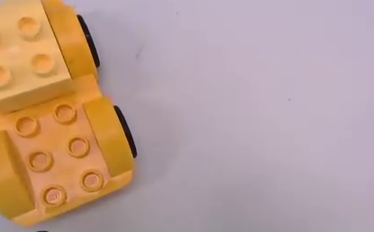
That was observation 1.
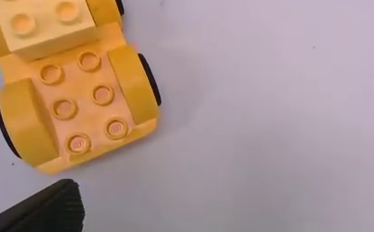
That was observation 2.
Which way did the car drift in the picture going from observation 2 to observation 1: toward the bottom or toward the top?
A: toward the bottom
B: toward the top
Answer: A: toward the bottom
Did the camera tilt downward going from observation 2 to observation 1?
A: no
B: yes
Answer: A: no
